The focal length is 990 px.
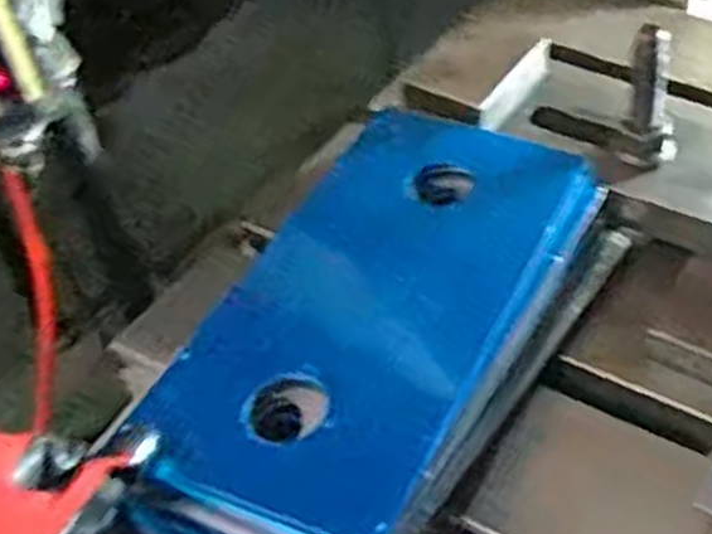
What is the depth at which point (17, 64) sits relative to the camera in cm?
53.8

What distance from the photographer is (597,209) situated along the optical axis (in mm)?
587

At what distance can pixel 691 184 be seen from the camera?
60.9cm

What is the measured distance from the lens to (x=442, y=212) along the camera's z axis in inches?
23.54

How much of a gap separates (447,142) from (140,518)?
26.6 cm

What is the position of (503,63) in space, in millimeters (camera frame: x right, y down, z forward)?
(100, -137, 650)

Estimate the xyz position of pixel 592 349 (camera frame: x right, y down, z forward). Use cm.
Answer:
(14.0, 4.9, 57.2)

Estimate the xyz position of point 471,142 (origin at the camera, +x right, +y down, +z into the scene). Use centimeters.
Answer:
(7.3, -7.7, 60.3)

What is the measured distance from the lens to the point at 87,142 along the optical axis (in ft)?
2.308

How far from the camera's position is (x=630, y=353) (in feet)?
1.870

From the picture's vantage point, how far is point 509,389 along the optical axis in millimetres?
555

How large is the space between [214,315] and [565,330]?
0.197 metres

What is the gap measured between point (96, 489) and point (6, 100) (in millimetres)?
220

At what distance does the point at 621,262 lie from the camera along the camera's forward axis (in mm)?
608

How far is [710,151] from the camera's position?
61.4cm
